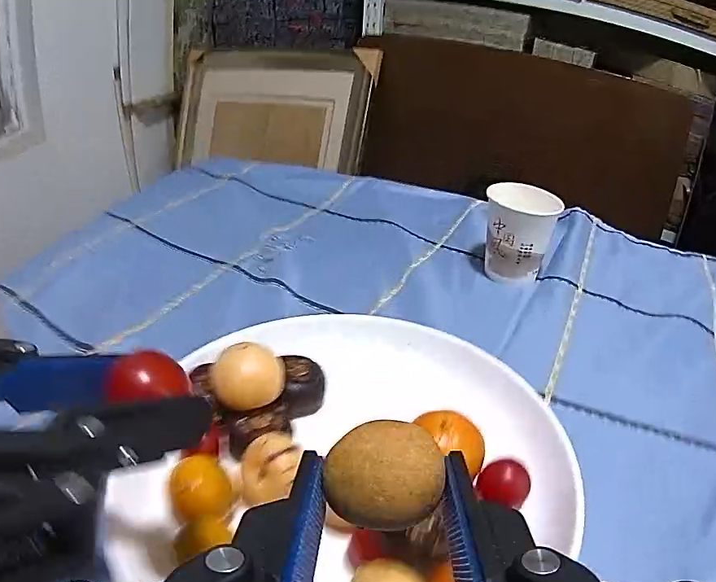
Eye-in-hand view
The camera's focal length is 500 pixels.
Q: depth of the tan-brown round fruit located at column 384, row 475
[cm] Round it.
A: ~11 cm
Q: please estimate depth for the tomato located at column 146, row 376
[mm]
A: ~148 mm
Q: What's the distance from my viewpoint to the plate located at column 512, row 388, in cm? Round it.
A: ~30 cm
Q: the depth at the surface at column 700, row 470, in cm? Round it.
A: ~27 cm
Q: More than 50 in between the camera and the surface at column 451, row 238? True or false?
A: False
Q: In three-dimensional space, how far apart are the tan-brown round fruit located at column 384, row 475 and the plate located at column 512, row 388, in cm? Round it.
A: ~21 cm
